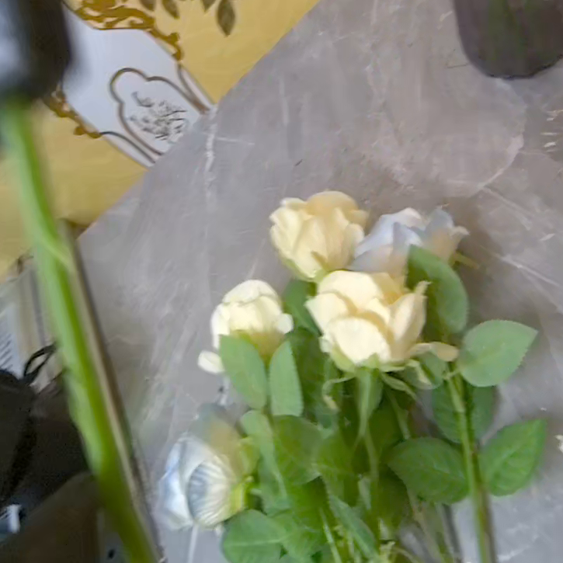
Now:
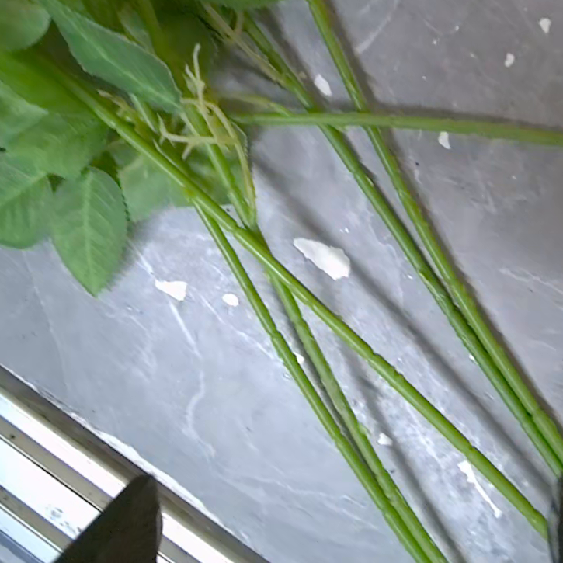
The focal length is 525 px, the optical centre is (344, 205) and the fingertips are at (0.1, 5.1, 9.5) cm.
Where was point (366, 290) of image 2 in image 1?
out of view
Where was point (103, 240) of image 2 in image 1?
out of view
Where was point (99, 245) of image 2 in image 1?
out of view
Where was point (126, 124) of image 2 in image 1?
[337, 545]
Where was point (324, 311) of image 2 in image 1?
out of view
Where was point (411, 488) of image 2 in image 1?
out of view
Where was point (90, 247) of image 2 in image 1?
out of view
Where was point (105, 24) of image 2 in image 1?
[347, 493]
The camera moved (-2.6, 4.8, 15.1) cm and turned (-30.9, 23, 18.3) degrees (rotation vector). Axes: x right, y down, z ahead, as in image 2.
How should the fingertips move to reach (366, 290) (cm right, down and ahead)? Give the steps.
Same point in image 1: out of view, so can't triangulate
Estimated depth ≈ 22.2 cm
Right of the camera ≈ 0.9 cm
Down from the camera ≈ 3.4 cm
Offset = (right, down, depth) - fingertips = (0.9, 3.4, 22.2) - (0.1, 5.1, 9.5) = (0.8, -1.7, 12.7) cm
Between the fingers? no
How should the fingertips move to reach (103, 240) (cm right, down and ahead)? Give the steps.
Same point in image 1: out of view, so can't triangulate
Estimated depth ≈ 22.6 cm
Right of the camera = (x - centre x) × depth / focal length = (103 - 344) × 22.6 / 525 = -10.4 cm
Down from the camera = (y - centre y) × depth / focal length = (240 - 205) × 22.6 / 525 = 1.5 cm
Offset = (right, down, depth) - fingertips = (-10.4, 1.5, 22.6) - (0.1, 5.1, 9.5) = (-10.5, -3.6, 13.1) cm
Between the fingers? no
